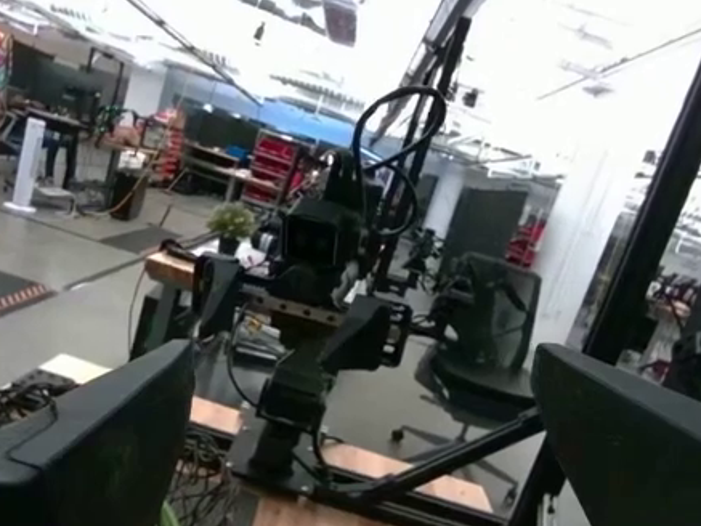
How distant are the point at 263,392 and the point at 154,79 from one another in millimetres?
5606

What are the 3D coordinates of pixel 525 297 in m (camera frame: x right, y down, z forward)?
(0.894, 0.179, 2.700)

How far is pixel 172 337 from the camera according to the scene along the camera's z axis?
6.237 feet

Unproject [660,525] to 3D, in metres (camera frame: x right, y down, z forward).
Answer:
(0.044, 0.037, 0.074)

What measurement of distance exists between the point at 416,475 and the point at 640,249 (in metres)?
0.410

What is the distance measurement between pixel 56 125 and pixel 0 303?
9.421 feet

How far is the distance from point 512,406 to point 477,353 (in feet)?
0.996

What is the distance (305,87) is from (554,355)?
18.469 feet

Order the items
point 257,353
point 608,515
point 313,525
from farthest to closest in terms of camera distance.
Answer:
1. point 257,353
2. point 313,525
3. point 608,515

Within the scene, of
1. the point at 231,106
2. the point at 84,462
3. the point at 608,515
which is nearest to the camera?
the point at 84,462

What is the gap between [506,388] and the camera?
239.0 centimetres

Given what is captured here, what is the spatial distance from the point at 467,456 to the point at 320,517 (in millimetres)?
213

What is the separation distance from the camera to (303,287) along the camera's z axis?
0.455m

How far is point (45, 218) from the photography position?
4891mm

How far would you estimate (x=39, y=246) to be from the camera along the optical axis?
13.281ft

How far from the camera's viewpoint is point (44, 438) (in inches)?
2.45

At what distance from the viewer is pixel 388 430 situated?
297.6 centimetres

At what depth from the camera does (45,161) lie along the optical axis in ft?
16.895

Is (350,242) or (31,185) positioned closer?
(350,242)

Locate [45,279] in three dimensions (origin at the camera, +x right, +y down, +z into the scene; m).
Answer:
(-2.080, 0.115, 3.435)

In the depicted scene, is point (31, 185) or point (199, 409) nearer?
point (199, 409)

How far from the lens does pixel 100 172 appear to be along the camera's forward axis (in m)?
5.480
